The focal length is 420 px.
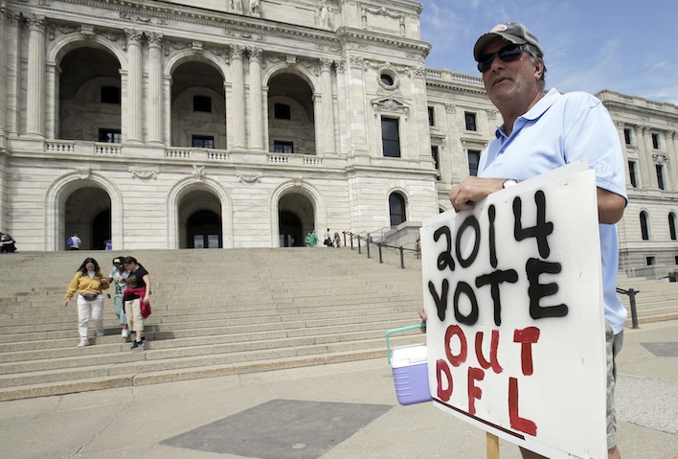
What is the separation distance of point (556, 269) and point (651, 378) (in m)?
4.97

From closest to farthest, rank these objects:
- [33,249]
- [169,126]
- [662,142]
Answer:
[33,249] < [169,126] < [662,142]

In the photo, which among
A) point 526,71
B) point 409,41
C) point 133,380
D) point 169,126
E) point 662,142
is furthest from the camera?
point 662,142

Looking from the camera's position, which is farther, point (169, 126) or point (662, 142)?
point (662, 142)

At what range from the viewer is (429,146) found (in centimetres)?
2989

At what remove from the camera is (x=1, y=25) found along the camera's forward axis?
2185 cm

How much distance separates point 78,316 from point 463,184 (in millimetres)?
9087

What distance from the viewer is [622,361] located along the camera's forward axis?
6160 mm

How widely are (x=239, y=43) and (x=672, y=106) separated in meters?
45.7

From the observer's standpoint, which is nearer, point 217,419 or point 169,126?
point 217,419

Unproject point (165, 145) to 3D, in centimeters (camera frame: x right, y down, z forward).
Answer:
(-1014, -491, 2424)

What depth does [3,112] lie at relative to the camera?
21.7 m

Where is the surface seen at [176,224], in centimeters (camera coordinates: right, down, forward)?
(-922, -27, 2357)

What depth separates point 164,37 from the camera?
25.3 metres

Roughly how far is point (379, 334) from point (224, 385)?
3.80 meters

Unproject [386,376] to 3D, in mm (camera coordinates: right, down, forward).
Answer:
(688, 2129, 6053)

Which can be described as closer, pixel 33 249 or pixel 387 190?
pixel 33 249

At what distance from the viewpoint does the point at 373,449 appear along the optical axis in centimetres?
326

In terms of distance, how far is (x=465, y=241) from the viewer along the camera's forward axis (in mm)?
1670

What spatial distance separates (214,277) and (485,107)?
104 ft

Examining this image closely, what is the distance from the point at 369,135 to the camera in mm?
28291

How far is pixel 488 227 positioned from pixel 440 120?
36.2 meters

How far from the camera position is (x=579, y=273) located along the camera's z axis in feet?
4.12
